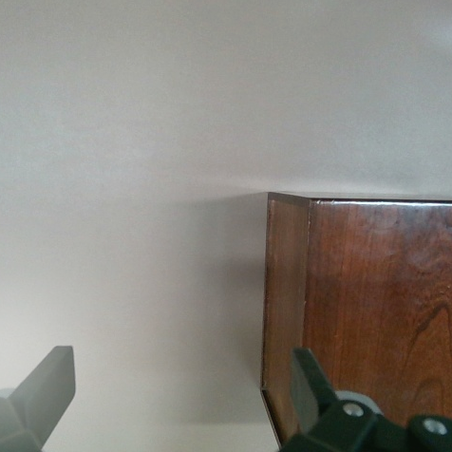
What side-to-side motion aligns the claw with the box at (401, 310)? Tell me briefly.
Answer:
I'd say 22.7 centimeters right.
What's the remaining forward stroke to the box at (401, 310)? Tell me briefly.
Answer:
About 23.7 centimeters.
